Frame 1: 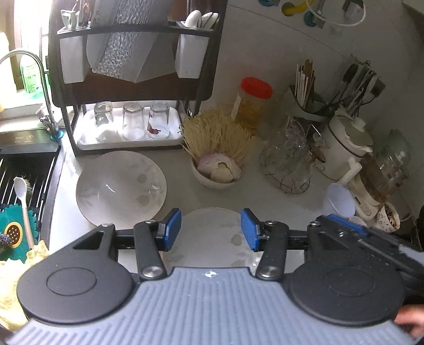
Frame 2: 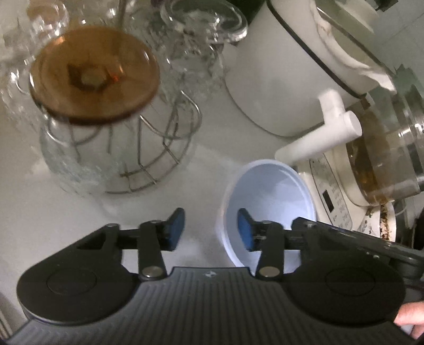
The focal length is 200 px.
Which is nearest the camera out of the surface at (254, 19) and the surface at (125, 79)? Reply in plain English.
Looking at the surface at (254, 19) and the surface at (125, 79), the camera sits closer to the surface at (125, 79).
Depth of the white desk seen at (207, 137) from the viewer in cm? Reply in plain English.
As far as I can tell, the white desk seen at (207, 137) is 22.7 centimeters from the camera.
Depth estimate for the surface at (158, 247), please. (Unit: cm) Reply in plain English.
The range from the camera to the surface at (158, 247) is 7.7 centimeters.
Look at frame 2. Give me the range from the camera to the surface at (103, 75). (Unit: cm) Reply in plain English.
The distance between the lens and the surface at (103, 75) is 6.3 centimeters.
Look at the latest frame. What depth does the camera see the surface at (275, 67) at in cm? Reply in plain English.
The surface at (275, 67) has a depth from the camera of 17.9 centimeters.
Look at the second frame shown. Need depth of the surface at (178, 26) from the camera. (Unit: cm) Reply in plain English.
The surface at (178, 26) appears at a camera distance of 10.0 centimeters.
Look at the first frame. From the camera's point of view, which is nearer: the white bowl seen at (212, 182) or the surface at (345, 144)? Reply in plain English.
From the camera's viewpoint, the closer of the white bowl seen at (212, 182) and the surface at (345, 144) is the white bowl seen at (212, 182).
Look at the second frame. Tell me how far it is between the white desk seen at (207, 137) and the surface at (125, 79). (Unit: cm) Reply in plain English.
Straight-line distance, the white desk seen at (207, 137) to the surface at (125, 79): 16.2 centimeters.
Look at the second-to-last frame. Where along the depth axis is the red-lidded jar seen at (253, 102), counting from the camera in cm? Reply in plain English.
The depth at the red-lidded jar seen at (253, 102) is 51.4 centimeters.
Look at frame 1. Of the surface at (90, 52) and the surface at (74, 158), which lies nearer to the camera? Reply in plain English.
Weighing the surface at (90, 52) against the surface at (74, 158) for camera distance, the nearer is the surface at (90, 52).
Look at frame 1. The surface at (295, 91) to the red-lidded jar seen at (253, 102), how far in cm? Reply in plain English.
Straight-line distance, the surface at (295, 91) to the red-lidded jar seen at (253, 102): 15.7 centimeters.
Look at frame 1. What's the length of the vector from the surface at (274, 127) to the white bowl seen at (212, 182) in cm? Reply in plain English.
The straight-line distance between the surface at (274, 127) and the white bowl seen at (212, 182) is 32.6 centimeters.
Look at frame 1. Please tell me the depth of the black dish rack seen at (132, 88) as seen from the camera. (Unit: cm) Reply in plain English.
The picture puts the black dish rack seen at (132, 88) at a depth of 38.5 centimeters.
